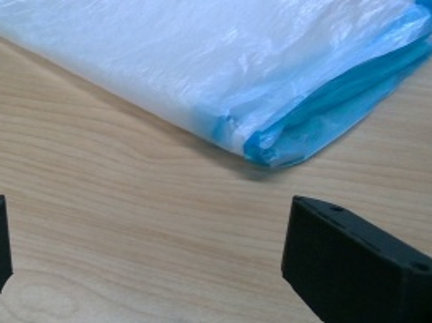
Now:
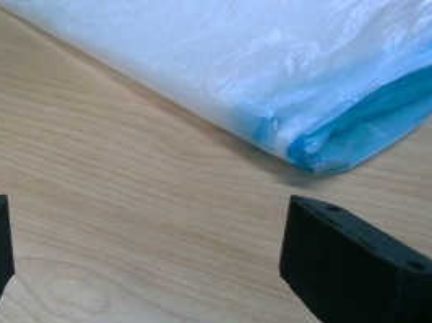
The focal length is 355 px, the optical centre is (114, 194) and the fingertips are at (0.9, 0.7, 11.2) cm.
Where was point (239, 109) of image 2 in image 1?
[198, 110]
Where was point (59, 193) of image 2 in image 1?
[27, 203]
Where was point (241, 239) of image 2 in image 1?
[203, 235]
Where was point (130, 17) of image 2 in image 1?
[93, 21]
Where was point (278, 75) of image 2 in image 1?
[233, 74]
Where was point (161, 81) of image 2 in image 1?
[123, 86]
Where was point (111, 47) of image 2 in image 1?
[74, 55]
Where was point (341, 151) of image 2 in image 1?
[296, 144]
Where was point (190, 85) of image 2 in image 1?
[150, 89]
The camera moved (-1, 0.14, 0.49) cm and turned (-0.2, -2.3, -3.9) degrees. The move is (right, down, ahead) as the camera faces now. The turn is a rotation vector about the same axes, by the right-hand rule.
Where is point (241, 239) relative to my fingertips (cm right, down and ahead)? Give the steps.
Match in image 1: (203, 235)
Lens distortion: small
Without the rotation = (203, 235) rotated by (0.2, 2.3, 3.9) degrees = (215, 241)
Disparity in x = 215 - 241 = -26 px
Pixels from centre = 215 - 114 = 101 px
Depth = (focal length × move right - pixels from centre × move ahead) / disparity = (355 × (-1) - 101 × 0.49) / (-26) = (-355 - 49.49) / (-26) = -404.49 / (-26) = 15.6 cm
Right of the camera = (x - centre x) × depth / focal length = (241 - 114) × 15.6 / 355 = 5.6 cm
Down from the camera = (y - centre y) × depth / focal length = (239 - 194) × 15.6 / 355 = 2.0 cm
From the fingertips = (right, down, depth) - fingertips = (5.6, 2.0, 15.6) - (0.9, 0.7, 11.2) = (4.7, 1.3, 4.4) cm
Would closing now pinch that exact spot? no
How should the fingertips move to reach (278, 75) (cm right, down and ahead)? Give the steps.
Match in image 1: (233, 74)
Lens distortion: small
Without the rotation = (233, 74) rotated by (0.2, 2.3, 3.9) degrees = (257, 80)
Disparity in x = 257 - 278 = -21 px
Pixels from centre = 257 - 114 = 143 px
Depth = (focal length × move right - pixels from centre × move ahead) / disparity = (355 × (-1) - 143 × 0.49) / (-21) = (-355 - 70.07) / (-21) = -425.07 / (-21) = 20.2 cm
Right of the camera = (x - centre x) × depth / focal length = (278 - 114) × 20.2 / 355 = 9.3 cm
Down from the camera = (y - centre y) × depth / focal length = (75 - 194) × 20.2 / 355 = -6.8 cm
From the fingertips = (right, down, depth) - fingertips = (9.3, -6.8, 20.2) - (0.9, 0.7, 11.2) = (8.4, -7.5, 9.0) cm
Would closing now pinch that exact spot? no
